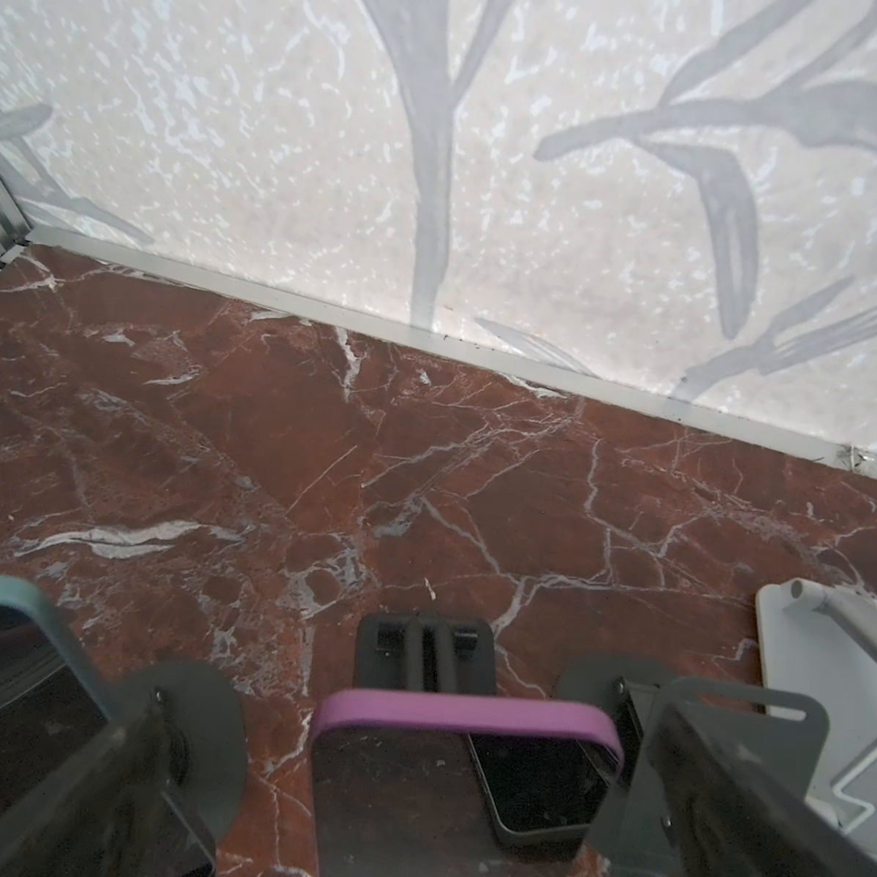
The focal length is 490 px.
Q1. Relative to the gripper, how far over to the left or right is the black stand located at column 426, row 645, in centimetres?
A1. 1.3 centimetres to the right

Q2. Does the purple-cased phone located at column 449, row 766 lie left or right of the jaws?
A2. right

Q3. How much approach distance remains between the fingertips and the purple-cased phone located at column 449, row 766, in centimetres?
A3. 0.7 centimetres

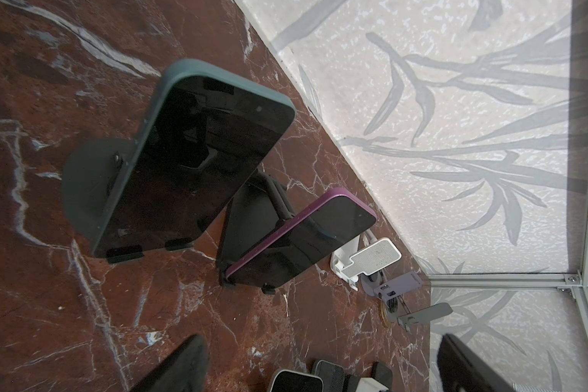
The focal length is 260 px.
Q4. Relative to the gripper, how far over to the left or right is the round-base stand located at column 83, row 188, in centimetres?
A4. 17.6 centimetres to the left

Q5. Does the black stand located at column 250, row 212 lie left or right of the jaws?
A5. left

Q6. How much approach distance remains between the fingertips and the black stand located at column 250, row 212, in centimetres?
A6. 20.9 centimetres

